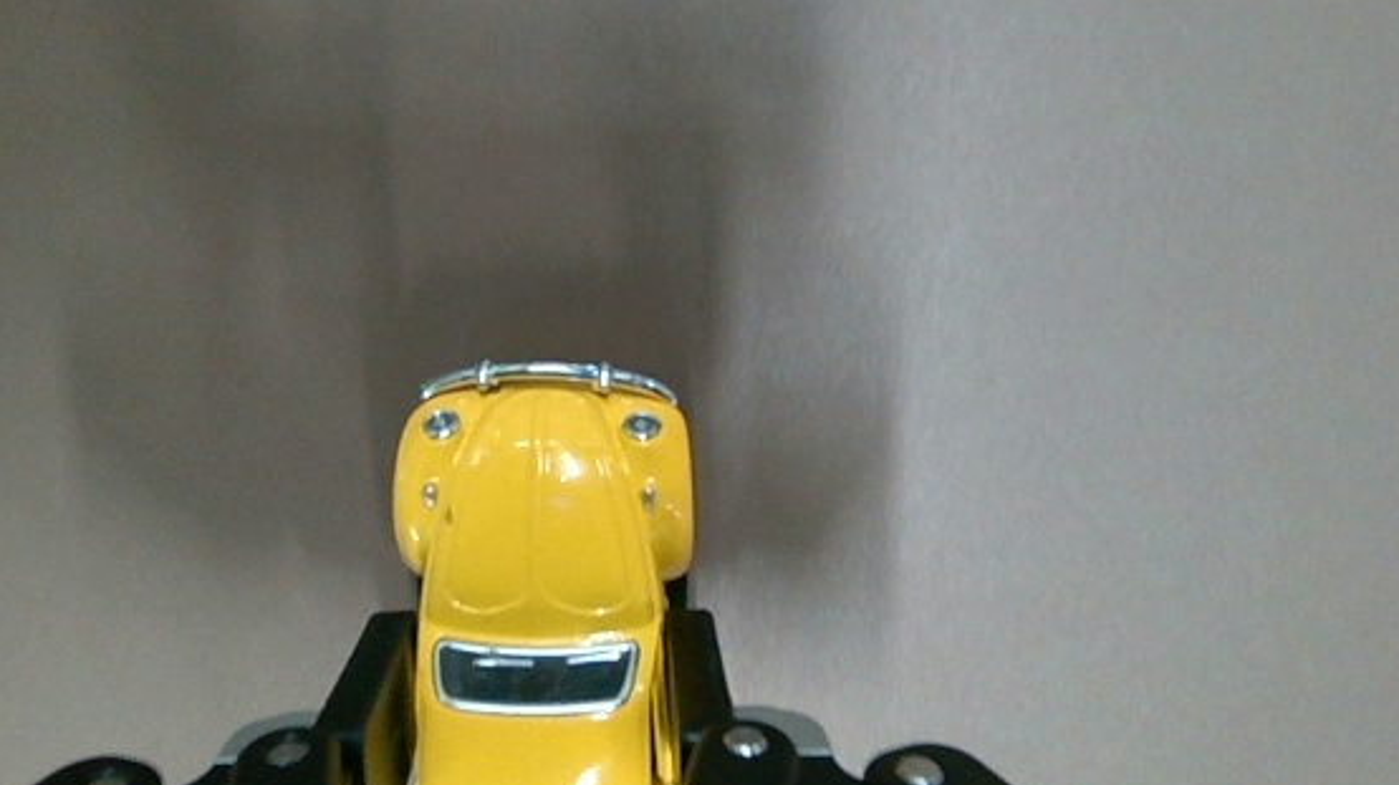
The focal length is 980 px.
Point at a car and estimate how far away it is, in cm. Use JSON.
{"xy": [536, 667], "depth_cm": 12.8}
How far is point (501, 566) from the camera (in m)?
0.131
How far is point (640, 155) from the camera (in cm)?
15.8
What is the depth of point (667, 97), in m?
0.156
